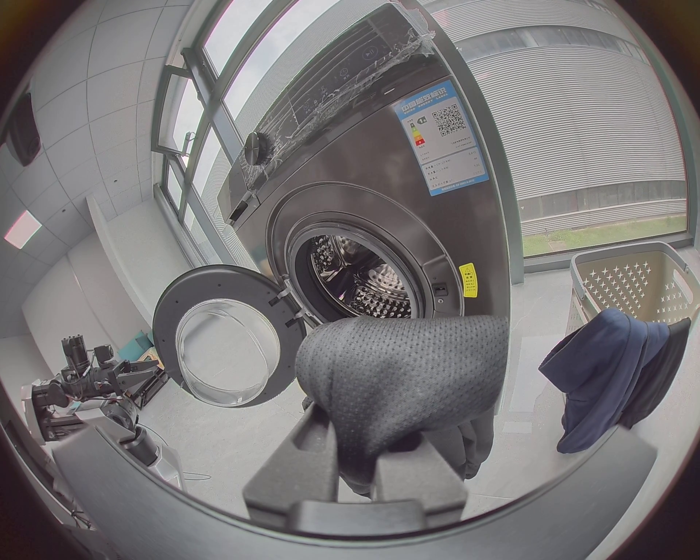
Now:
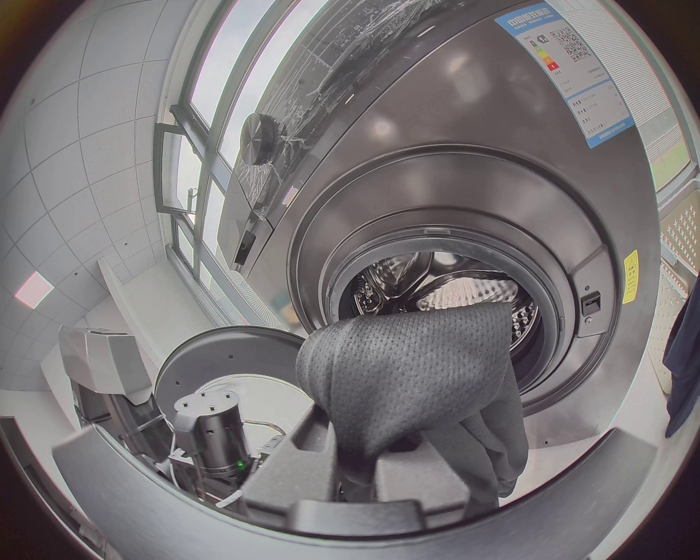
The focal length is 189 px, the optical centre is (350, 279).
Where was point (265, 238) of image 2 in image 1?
[254, 208]
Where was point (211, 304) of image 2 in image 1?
[192, 247]
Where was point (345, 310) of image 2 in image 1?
[301, 264]
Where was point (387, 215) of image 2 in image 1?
[323, 212]
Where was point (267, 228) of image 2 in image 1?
[256, 202]
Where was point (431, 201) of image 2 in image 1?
[344, 210]
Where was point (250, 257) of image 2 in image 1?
[241, 217]
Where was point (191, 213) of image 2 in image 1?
[185, 156]
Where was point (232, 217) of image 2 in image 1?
[233, 189]
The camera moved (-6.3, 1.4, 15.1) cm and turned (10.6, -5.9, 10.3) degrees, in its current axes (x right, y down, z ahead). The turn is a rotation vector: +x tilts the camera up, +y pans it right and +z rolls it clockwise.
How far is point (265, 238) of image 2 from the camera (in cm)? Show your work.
Same point in image 1: (254, 208)
Lens distortion: too large to triangulate
Depth by eye: about 26.6 cm
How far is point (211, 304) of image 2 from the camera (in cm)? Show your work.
Same point in image 1: (192, 247)
Lens distortion: too large to triangulate
Depth by eye: about 315.3 cm
